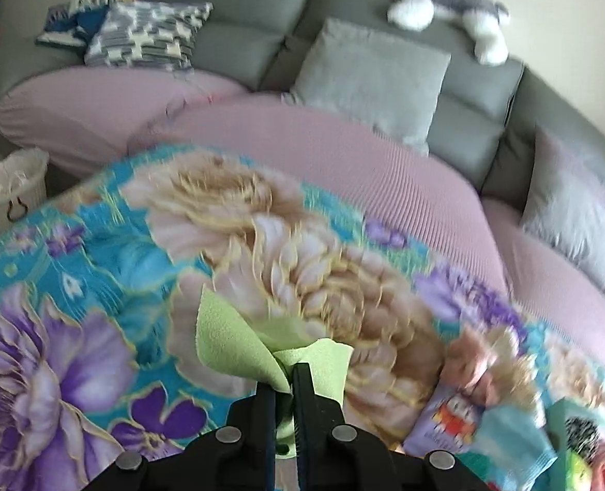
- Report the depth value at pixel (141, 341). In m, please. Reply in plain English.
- Somewhere near 0.207 m.
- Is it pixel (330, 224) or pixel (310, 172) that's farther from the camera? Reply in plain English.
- Looks like pixel (310, 172).
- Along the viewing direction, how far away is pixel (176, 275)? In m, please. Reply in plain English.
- Roughly 0.255 m.
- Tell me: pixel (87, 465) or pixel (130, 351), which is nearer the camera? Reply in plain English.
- Pixel (87, 465) is the nearer one.
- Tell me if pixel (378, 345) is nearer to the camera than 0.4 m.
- yes
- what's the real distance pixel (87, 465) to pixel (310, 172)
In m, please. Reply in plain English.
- They're about 0.477 m apart.
